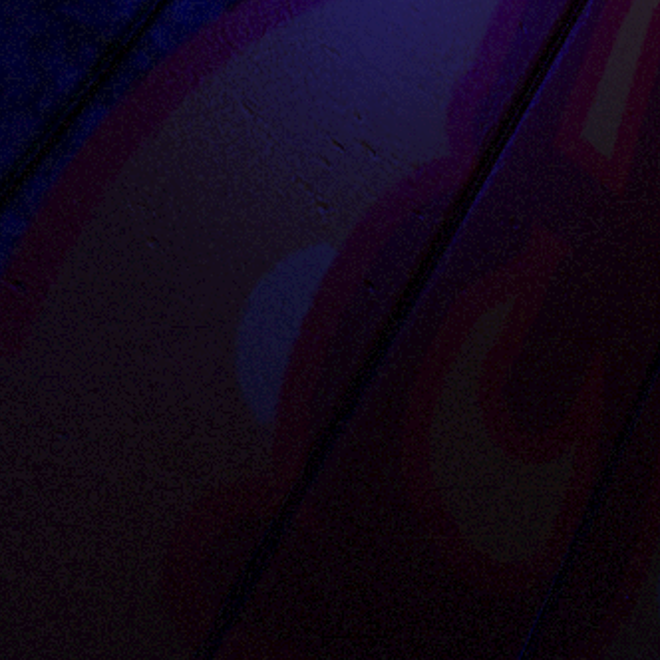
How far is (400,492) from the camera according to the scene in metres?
1.68

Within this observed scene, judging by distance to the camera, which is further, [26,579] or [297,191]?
[297,191]

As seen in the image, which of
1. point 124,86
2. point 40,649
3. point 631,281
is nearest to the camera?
point 40,649

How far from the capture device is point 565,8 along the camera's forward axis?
2.13 meters

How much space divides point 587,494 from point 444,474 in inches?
20.9

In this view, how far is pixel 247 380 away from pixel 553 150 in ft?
3.98

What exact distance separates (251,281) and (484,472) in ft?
2.72

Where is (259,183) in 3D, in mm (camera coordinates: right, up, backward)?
(-159, 343, -1699)

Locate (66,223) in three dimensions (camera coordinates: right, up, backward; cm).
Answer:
(-56, 21, -154)

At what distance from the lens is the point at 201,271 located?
5.30 feet

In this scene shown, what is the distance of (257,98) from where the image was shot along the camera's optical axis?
1736mm

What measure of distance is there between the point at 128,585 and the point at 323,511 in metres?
0.48

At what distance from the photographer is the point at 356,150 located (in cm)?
180

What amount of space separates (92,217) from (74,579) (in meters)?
0.80

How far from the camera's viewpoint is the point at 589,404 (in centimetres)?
193

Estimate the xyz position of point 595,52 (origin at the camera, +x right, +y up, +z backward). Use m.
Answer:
(0.88, 0.89, -2.15)

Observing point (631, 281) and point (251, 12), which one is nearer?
point (251, 12)

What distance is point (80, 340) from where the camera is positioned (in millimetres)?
1503

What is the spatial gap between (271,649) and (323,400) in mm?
635

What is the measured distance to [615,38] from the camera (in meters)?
2.19

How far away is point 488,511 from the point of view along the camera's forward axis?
5.76ft

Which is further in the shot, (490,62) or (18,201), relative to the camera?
(490,62)

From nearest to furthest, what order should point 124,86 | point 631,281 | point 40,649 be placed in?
point 40,649 → point 124,86 → point 631,281
